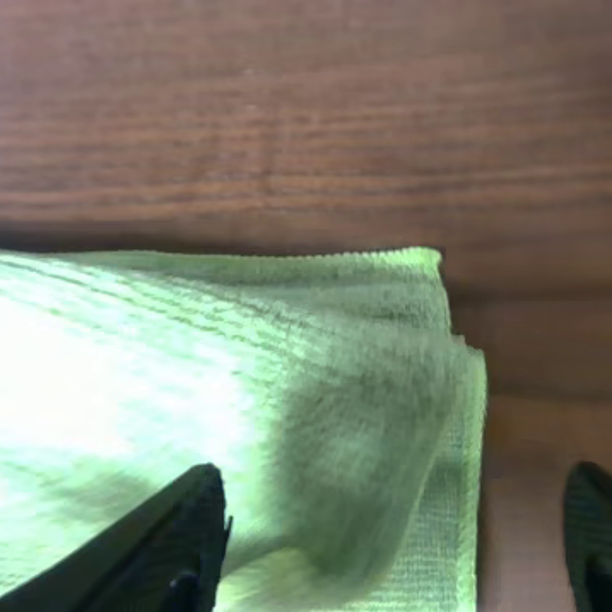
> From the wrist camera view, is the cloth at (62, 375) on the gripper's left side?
Yes.
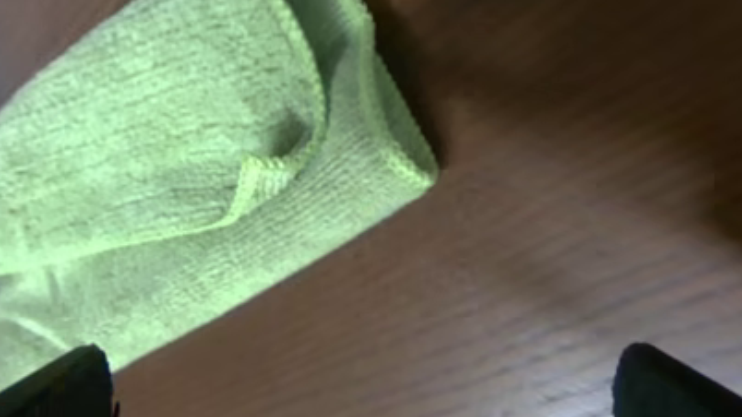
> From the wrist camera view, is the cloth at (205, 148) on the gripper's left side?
Yes.
